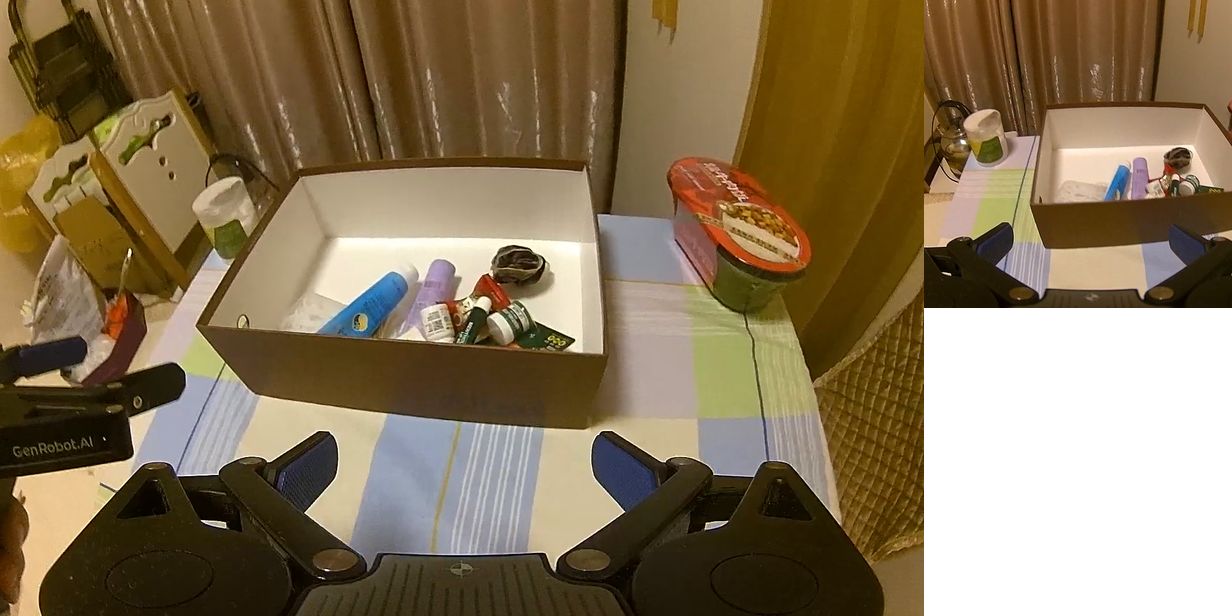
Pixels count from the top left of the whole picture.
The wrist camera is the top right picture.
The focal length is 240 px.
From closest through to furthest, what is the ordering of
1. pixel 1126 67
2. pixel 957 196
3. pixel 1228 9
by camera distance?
pixel 957 196, pixel 1228 9, pixel 1126 67

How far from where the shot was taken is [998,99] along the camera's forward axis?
1442mm

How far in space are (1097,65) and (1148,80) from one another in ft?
1.038

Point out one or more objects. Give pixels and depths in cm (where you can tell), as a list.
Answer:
- green label (990,150): 47.6 cm
- glass kettle (953,145)
- checked tablecloth (991,200): 43.4 cm
- brown box (1141,222): 31.0 cm

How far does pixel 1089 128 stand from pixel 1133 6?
0.987m

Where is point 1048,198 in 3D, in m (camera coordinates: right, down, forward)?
(-0.054, 0.078, 0.417)

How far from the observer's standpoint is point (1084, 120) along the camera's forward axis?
485 millimetres

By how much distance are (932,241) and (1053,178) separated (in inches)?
19.89

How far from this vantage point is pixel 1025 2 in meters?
1.065

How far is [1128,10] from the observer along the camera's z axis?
1.108 m

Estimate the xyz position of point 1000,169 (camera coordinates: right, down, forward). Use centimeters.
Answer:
(-16.7, 3.2, 49.6)

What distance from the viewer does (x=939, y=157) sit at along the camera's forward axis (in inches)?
42.09

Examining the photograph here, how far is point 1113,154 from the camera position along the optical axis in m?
0.517

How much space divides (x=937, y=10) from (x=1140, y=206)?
143.8 cm

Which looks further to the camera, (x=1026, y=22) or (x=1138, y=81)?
(x=1138, y=81)

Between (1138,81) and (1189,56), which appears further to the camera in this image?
(1138,81)

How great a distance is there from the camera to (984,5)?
1.054m

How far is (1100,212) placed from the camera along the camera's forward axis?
0.952 feet
